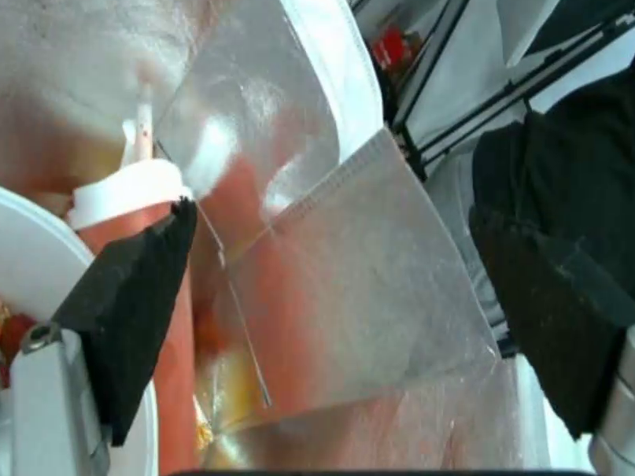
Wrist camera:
Give an estimate of the distance between the surface at (549, 180) and the surface at (479, 56).
About 167 cm
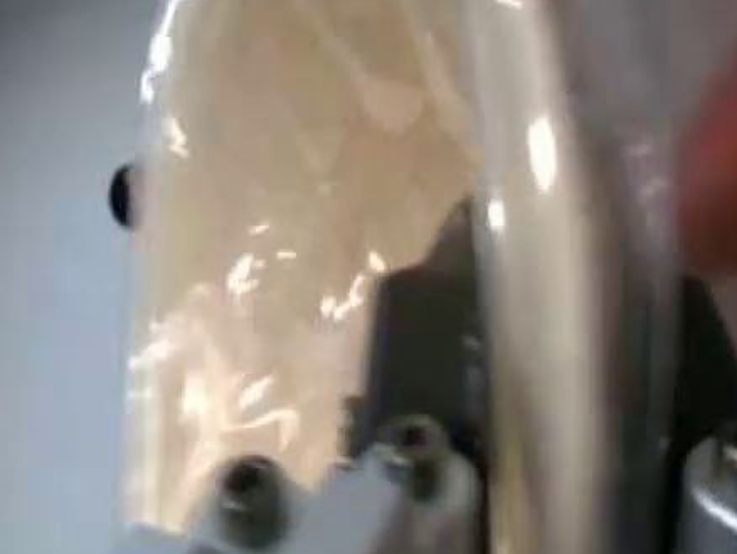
Give an estimate of the distance between the surface at (384, 184) and the surface at (402, 24).
About 3 cm
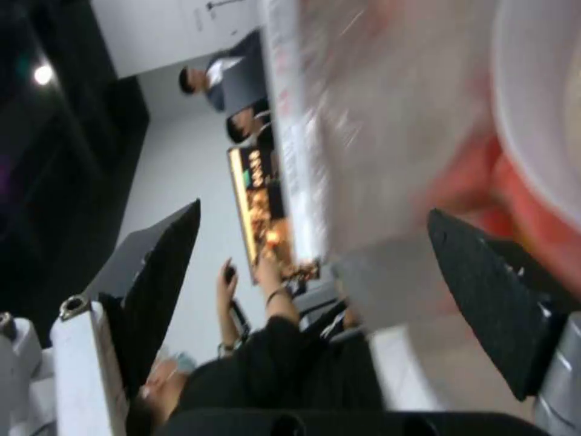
Give an estimate of the distance between the surface at (548, 310) and the surface at (63, 274).
About 363 cm
